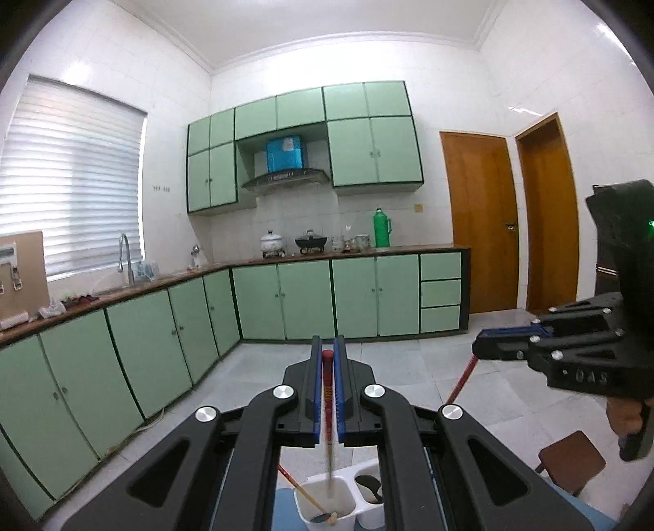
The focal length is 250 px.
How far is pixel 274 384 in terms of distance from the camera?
159.6 cm

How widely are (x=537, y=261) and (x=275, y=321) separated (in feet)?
9.50

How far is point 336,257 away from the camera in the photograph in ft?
6.71

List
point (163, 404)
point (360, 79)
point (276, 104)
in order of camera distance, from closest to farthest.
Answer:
point (163, 404)
point (276, 104)
point (360, 79)

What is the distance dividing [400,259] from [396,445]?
2.00 metres

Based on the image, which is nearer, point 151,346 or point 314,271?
point 151,346

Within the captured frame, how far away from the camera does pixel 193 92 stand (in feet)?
6.90

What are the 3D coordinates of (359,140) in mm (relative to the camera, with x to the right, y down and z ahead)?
(280, -1190, 1924)

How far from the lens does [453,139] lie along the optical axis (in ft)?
7.11

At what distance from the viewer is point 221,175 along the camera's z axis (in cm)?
217.3

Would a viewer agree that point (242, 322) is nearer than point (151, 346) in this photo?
No

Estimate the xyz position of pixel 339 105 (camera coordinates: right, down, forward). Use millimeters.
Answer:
(108, -1561, 1880)

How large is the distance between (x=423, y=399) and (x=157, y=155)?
2.91 meters

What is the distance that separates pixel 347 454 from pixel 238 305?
1728 mm

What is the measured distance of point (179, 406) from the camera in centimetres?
125.8

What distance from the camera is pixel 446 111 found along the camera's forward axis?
2.11m

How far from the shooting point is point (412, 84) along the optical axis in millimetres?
2098

